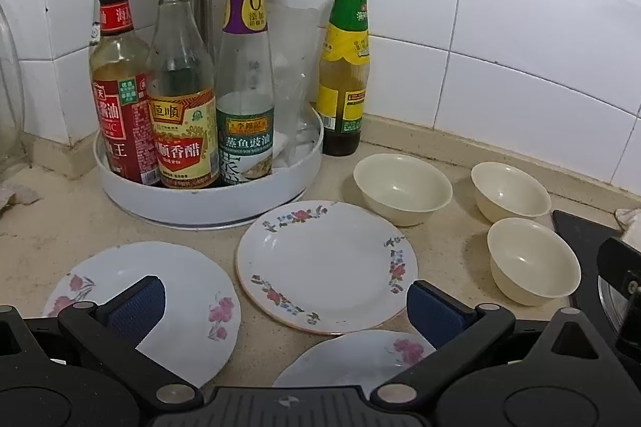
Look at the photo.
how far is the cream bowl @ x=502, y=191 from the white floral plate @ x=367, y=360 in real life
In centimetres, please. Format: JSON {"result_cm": 32.5}
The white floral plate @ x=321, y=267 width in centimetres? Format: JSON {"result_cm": 17.2}
